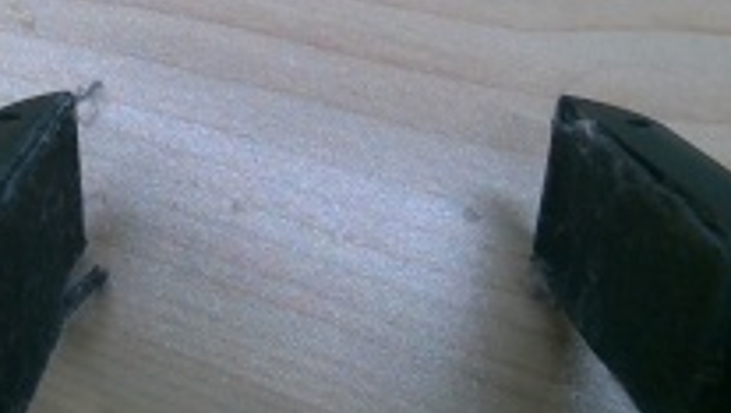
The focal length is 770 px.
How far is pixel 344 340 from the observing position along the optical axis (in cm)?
10.3

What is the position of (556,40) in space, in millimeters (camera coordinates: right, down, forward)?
(30, -27, 126)

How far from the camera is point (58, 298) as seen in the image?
0.083m

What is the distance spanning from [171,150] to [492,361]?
0.052m

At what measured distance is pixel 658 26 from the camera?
130 mm

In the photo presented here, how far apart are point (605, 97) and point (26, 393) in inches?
3.64

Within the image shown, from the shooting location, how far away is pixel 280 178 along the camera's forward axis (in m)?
0.110

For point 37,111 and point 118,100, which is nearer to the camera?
point 37,111

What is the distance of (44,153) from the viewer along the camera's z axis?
7.8 cm

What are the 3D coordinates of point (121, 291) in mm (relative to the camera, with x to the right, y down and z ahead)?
(-33, 11, 101)

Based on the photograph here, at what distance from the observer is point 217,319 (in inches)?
3.98

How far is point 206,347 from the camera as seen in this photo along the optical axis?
0.327 feet

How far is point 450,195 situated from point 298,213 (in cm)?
2.2

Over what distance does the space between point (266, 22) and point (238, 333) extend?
0.050m

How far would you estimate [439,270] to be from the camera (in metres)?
0.108

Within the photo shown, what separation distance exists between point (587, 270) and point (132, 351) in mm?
56

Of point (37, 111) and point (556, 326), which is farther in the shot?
point (556, 326)

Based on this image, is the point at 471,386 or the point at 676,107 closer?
the point at 471,386

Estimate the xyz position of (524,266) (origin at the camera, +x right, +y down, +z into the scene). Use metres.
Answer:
(0.021, 0.008, 0.110)

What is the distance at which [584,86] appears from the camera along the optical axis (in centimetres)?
12.3
